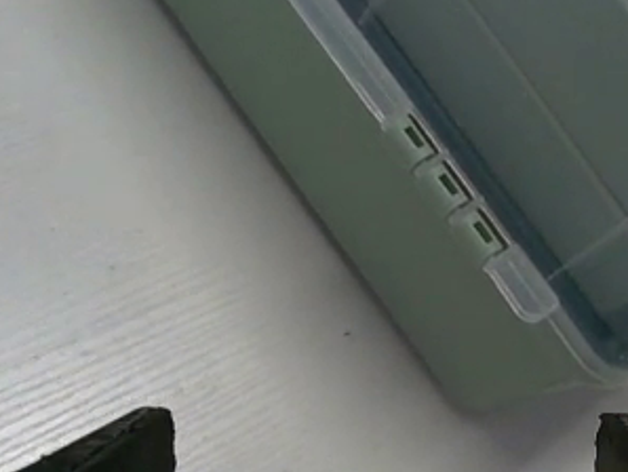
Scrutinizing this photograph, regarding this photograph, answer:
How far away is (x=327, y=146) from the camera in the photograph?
33.5 centimetres

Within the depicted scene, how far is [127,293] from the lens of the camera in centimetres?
34.0

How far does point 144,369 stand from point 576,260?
0.558ft

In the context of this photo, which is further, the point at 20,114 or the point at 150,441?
the point at 20,114

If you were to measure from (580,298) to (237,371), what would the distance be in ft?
0.471

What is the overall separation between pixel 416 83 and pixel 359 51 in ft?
0.073

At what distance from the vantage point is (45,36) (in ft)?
1.249

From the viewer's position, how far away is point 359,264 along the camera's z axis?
1.221 ft

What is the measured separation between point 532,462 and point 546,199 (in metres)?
0.156

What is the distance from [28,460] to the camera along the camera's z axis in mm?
299

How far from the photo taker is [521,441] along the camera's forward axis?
0.373 meters

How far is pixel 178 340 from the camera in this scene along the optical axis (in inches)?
13.32

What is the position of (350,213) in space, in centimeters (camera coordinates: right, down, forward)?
(1.6, -0.9, 35.0)

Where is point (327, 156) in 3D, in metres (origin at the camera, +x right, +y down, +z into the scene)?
(0.006, -0.031, 0.339)

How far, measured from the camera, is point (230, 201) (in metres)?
0.376

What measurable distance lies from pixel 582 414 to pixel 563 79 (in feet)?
0.673

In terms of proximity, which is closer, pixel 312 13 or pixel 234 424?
pixel 312 13

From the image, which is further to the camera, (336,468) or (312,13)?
(336,468)

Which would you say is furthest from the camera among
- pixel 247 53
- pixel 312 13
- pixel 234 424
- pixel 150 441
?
pixel 247 53

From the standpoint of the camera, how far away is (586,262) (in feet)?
0.870

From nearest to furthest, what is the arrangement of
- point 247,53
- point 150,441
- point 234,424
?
point 150,441
point 234,424
point 247,53

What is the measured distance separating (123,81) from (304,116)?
93 mm

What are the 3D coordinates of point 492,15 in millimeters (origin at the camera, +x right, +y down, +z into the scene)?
(56, -68, 261)
